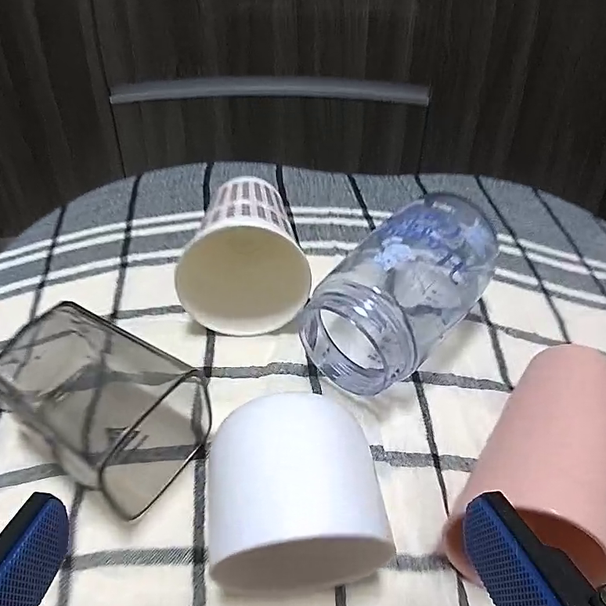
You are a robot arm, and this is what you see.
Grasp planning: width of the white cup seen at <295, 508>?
2.4 inches.
